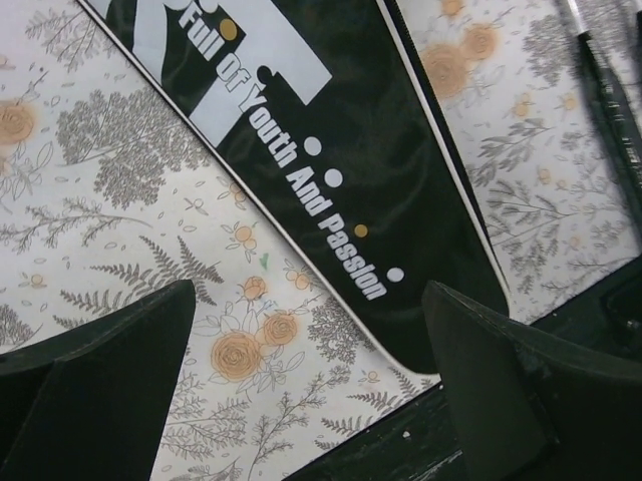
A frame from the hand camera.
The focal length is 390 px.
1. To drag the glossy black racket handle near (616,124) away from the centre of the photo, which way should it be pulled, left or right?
right
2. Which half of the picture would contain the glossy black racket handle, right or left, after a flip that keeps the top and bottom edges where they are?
left
